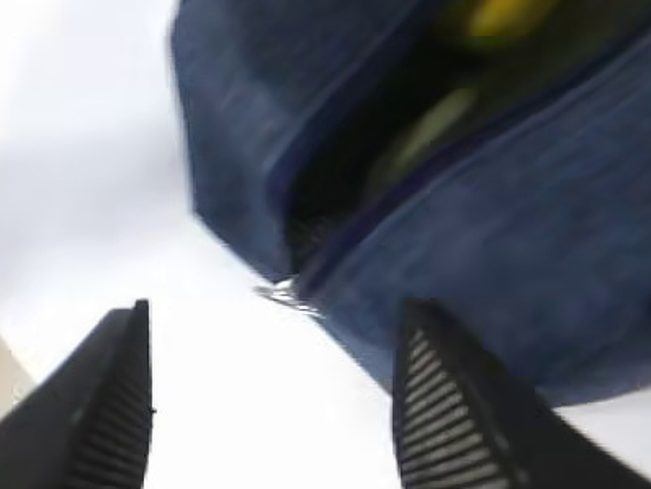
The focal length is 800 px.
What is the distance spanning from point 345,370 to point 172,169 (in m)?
0.133

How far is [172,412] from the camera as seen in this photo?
1.283ft

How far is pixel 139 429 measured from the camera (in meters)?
0.111

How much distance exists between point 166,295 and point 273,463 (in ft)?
0.314

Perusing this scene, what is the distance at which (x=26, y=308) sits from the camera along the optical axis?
1.315ft

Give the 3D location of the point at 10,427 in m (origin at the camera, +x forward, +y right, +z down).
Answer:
(0.085, -0.033, 0.019)

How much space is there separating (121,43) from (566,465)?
1.259 ft

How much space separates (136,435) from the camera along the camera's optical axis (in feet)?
0.355

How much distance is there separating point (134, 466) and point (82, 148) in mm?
327

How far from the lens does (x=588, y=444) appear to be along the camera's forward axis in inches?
3.34

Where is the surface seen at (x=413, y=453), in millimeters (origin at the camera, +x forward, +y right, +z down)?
(113, 12, 28)

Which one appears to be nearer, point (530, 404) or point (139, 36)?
point (530, 404)

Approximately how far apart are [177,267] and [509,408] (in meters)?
0.324

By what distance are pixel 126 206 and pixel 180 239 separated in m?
0.033

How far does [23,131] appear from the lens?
1.350ft

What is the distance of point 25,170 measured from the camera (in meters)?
0.409

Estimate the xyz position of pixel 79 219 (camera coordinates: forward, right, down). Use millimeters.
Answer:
(405, -126, -12)

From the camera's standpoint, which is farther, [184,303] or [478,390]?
[184,303]

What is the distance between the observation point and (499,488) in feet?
0.256

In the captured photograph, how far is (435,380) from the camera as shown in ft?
0.326

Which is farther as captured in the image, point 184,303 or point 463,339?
point 184,303
